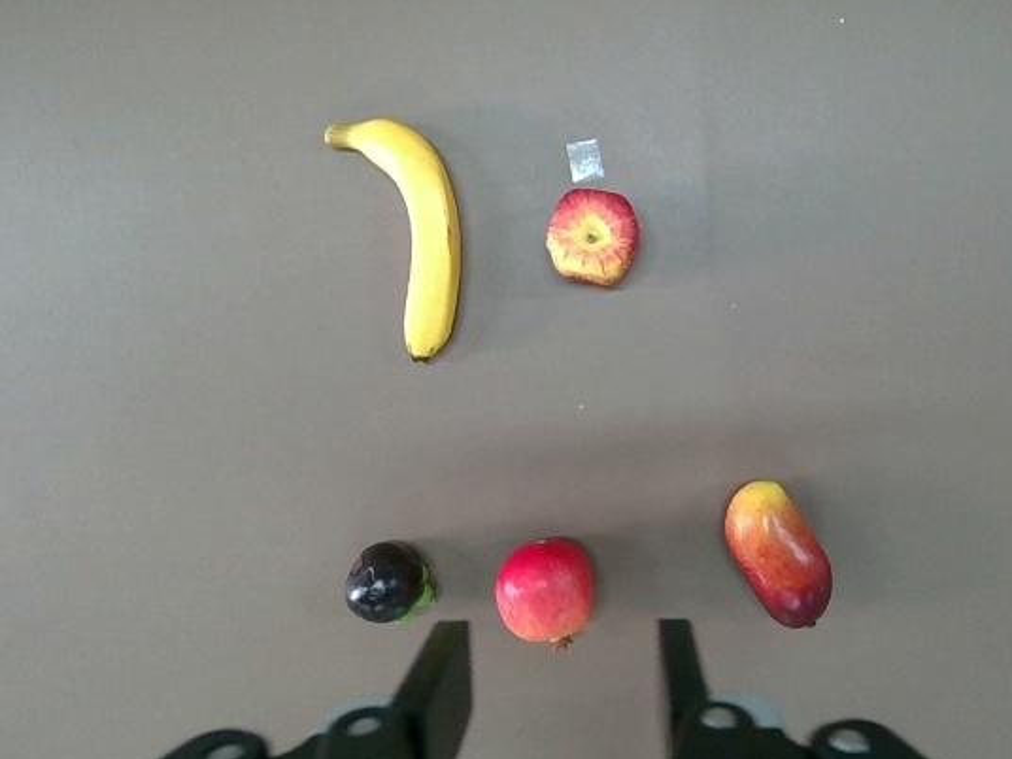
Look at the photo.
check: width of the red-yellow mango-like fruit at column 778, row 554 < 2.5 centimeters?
No.
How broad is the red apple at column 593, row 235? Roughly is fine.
Roughly 6 centimeters.
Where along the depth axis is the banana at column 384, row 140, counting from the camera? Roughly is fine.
Roughly 55 centimeters.
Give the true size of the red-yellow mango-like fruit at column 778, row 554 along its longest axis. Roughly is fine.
Roughly 11 centimeters.
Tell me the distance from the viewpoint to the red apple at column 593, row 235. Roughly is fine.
Roughly 52 centimeters.
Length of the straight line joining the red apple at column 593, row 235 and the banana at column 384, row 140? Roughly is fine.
Roughly 18 centimeters.
